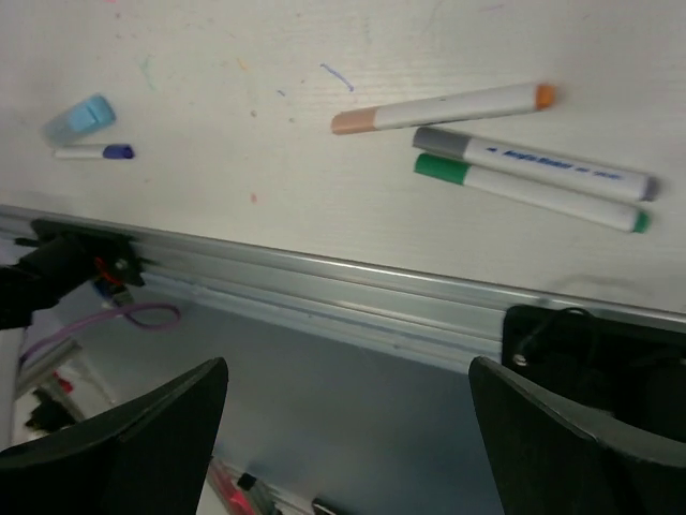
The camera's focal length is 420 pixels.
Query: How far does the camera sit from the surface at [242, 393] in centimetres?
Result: Roughly 58cm from the viewpoint.
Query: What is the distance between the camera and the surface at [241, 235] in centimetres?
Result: Estimated at 38cm.
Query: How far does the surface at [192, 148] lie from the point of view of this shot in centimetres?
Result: 34cm, roughly.
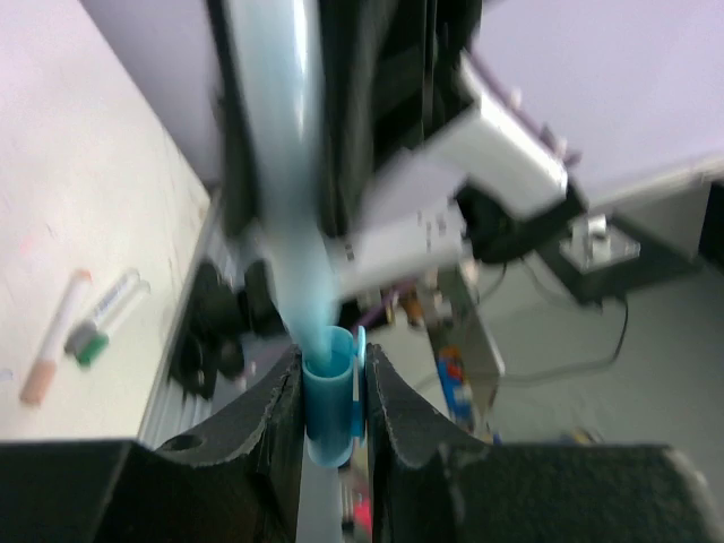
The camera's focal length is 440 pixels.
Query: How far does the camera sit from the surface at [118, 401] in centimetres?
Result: Roughly 39cm from the viewpoint.
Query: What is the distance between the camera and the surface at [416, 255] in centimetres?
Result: Estimated at 47cm.
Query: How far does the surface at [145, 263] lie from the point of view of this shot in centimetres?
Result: 49cm, roughly.
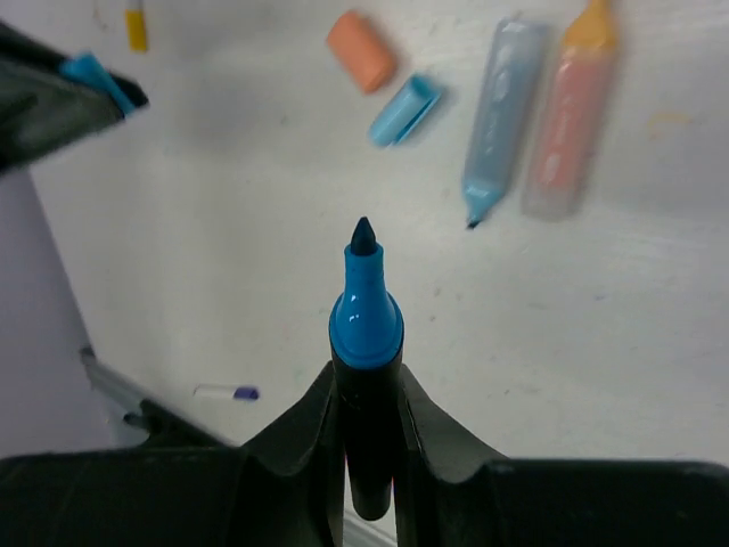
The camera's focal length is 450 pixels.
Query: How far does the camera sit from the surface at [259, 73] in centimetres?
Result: Roughly 31cm from the viewpoint.
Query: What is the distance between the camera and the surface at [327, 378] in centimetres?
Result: Estimated at 12cm.
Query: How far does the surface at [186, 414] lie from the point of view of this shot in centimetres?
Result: 60cm, roughly.
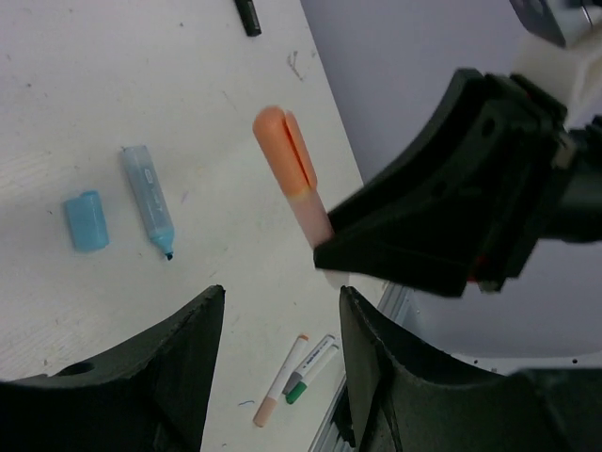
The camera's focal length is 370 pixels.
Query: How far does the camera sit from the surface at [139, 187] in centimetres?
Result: Roughly 31cm from the viewpoint.
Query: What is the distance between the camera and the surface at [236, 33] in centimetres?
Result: Estimated at 45cm.
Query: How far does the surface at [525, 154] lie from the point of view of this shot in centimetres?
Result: 15cm, roughly.
